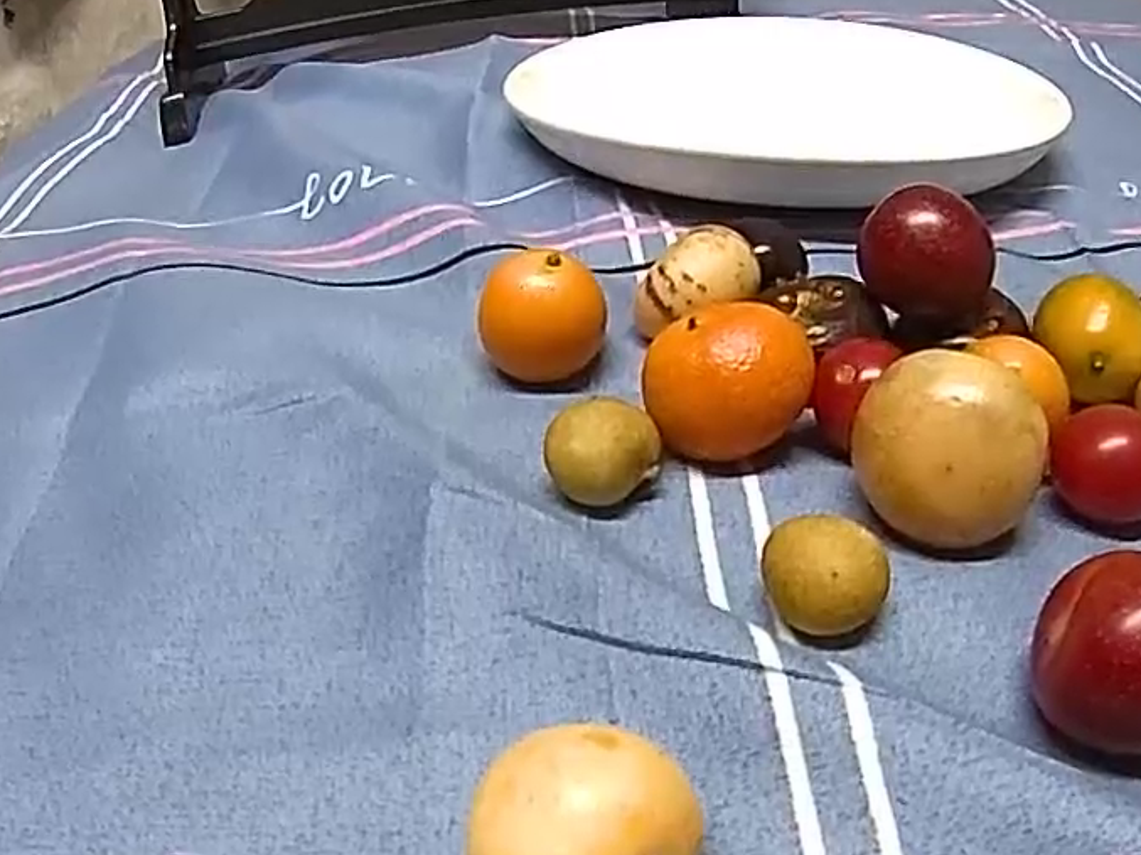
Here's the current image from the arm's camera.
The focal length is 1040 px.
<question>Between the pale yellow fruit located at [587, 827] and the small round yellow-green fruit located at [821, 569], which is nearer the lens?
A: the pale yellow fruit B: the small round yellow-green fruit</question>
<answer>A</answer>
<question>Give your best guess for how wide the orange located at [728, 378] is.
A: 3.1 centimetres B: 4.4 centimetres</question>
<answer>B</answer>
<question>Taking depth into account, what's the distance between the small round yellow-green fruit located at [821, 569] and the orange located at [728, 378]?
A: 6.1 centimetres B: 13.4 centimetres C: 29.1 centimetres D: 2.8 centimetres</question>
<answer>A</answer>
<question>If I'm looking through this camera, how far away is the white dish located at [747, 112]?
A: 47.2 centimetres B: 221.9 centimetres C: 102.3 centimetres</question>
<answer>A</answer>
<question>Where along the depth axis is the orange located at [728, 378], counting from the camera?
A: 39.3 centimetres B: 25.0 centimetres C: 61.9 centimetres D: 15.9 centimetres</question>
<answer>B</answer>
